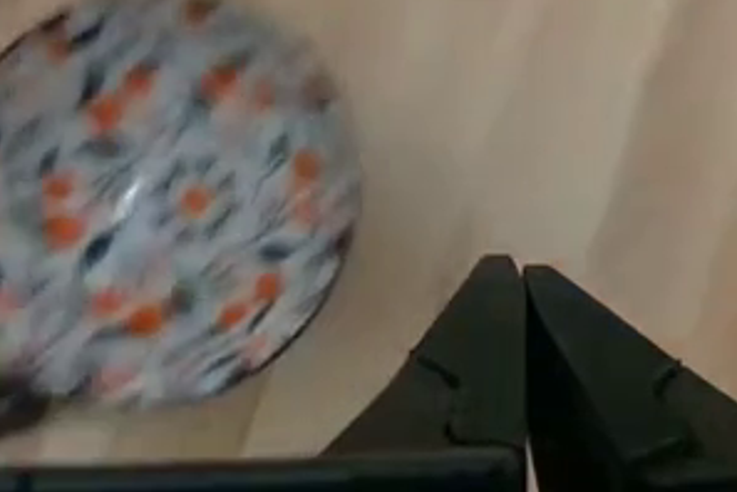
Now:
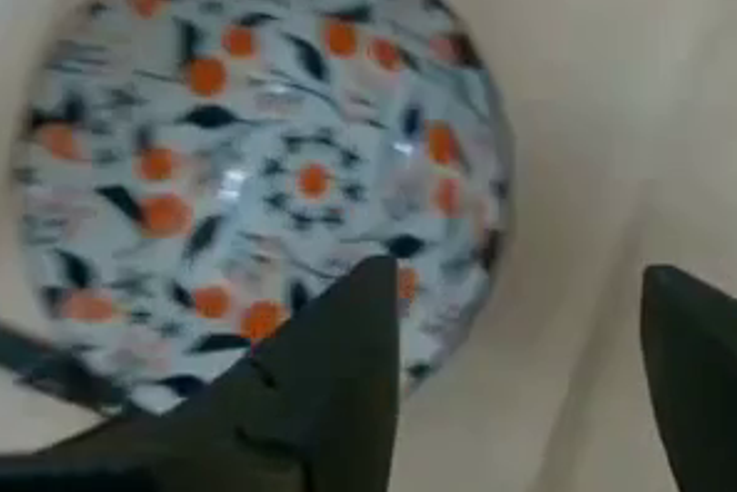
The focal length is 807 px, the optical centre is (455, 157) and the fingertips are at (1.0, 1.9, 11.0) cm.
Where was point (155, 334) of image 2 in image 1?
[54, 331]
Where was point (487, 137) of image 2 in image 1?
[341, 160]
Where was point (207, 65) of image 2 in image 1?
[106, 104]
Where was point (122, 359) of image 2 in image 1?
[25, 353]
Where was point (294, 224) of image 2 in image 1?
[178, 236]
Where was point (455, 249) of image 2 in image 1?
[314, 251]
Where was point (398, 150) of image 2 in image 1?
[268, 171]
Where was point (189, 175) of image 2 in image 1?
[87, 196]
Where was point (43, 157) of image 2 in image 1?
out of view
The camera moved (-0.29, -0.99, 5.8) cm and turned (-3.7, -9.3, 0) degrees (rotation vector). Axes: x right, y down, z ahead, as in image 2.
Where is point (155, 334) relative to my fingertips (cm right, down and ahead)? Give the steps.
In image 1: (54, 331)
Lens distortion: small
With the camera's turn undone = (54, 331) rotated by (3.7, 9.3, 0) degrees = (210, 268)
Parallax in y = 268 − 334 = -66 px
Pixels from centre = 268 − 157 = 111 px
Depth = (focal length × move down − pixels from centre × move ahead) / parallax = (807 × (-0.99) − 111 × 5.8) / (-66) = (-798.93 − 643.8) / (-66) = -1442.73 / (-66) = 21.9 cm
Right of the camera = (x − centre x) × depth / focal length = (155 − 455) × 21.9 / 807 = -8.1 cm
Down from the camera = (y − centre y) × depth / focal length = (334 − 157) × 21.9 / 807 = 4.8 cm
From the fingertips = (right, down, depth) − fingertips = (-8.1, 4.8, 21.9) − (1.0, 1.9, 11.0) = (-9.1, 2.9, 10.9) cm
Between the fingers? no
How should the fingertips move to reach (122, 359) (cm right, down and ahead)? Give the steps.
In image 1: (25, 353)
Lens distortion: small
With the camera's turn undone = (25, 353) rotated by (3.7, 9.3, 0) degrees = (185, 287)
Parallax in y = 287 − 359 = -72 px
Pixels from centre = 287 − 157 = 130 px
Depth = (focal length × move down − pixels from centre × move ahead) / parallax = (807 × (-0.99) − 130 × 5.8) / (-72) = (-798.93 − 754) / (-72) = -1552.93 / (-72) = 21.6 cm
Right of the camera = (x − centre x) × depth / focal length = (122 − 455) × 21.6 / 807 = -8.9 cm
Down from the camera = (y − centre y) × depth / focal length = (359 − 157) × 21.6 / 807 = 5.4 cm
From the fingertips = (right, down, depth) − fingertips = (-8.9, 5.4, 21.6) − (1.0, 1.9, 11.0) = (-9.9, 3.5, 10.6) cm
Between the fingers? no
